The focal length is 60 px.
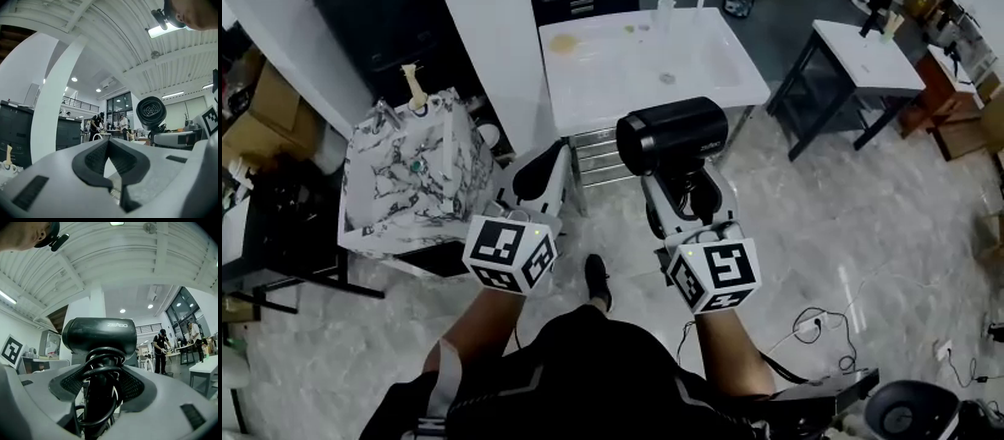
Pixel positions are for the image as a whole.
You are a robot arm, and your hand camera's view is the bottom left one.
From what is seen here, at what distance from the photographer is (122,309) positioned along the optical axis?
20.010ft

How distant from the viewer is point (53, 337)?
1563mm

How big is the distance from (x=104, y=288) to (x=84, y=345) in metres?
1.56

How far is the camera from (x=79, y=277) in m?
1.12

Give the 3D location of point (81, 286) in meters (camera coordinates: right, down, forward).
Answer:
(-0.607, -1.038, 1.213)

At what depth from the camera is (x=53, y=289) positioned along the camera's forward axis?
1.18 m

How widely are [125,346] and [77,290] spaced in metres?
1.73

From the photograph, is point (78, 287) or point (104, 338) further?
point (78, 287)

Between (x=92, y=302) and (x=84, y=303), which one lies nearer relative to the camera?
(x=92, y=302)

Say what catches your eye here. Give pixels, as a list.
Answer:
- coiled cord (102, 369)

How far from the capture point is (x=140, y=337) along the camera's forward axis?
20.015ft

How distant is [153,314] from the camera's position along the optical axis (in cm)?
662.9

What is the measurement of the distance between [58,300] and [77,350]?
204.3cm

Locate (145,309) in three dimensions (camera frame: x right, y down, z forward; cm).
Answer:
(396.8, -224.6, 629.7)

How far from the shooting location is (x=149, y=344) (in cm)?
651.7

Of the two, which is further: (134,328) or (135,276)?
(135,276)

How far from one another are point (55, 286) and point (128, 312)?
6.49 m

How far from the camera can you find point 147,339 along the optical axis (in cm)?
638.6
